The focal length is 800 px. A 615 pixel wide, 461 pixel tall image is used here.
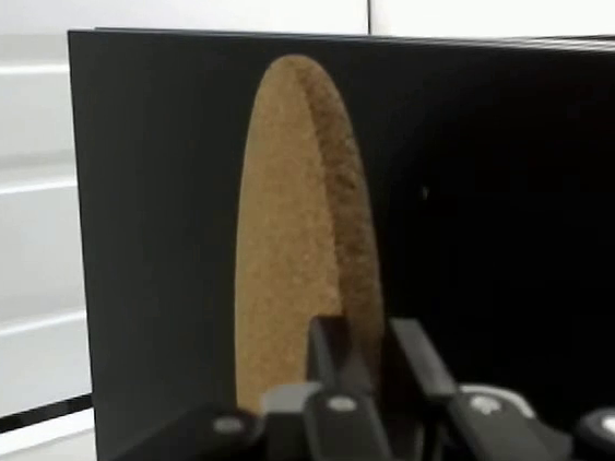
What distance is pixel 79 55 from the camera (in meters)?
0.526

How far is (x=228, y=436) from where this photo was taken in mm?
115

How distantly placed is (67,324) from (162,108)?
60.1cm

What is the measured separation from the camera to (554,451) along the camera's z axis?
4.86 inches

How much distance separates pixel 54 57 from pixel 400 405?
88.3 centimetres

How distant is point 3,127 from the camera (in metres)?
0.910

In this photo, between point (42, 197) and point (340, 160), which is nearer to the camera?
point (340, 160)

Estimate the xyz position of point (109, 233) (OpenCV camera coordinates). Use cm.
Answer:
(-13.6, 0.2, 53.9)

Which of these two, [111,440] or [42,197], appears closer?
[111,440]

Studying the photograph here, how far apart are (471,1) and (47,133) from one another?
67.5 centimetres

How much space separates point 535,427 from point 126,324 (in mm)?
452

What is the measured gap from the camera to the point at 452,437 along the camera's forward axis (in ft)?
0.411

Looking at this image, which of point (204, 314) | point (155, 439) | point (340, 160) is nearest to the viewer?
point (155, 439)

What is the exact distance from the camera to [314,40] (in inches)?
13.80

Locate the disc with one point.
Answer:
[285, 223]

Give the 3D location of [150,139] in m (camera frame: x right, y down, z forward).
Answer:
(-0.094, -0.054, 0.475)

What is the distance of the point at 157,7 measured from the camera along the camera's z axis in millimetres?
1030

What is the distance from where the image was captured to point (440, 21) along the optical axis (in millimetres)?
1314
